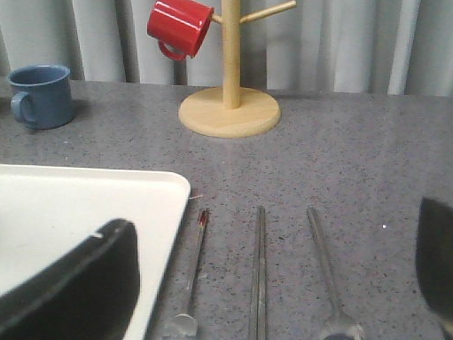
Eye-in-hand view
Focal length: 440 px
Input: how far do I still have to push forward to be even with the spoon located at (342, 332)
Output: 16.1 cm
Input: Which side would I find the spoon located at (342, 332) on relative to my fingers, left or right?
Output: right
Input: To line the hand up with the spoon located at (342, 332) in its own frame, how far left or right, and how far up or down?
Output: 4.9 cm to the right, 19.2 cm down
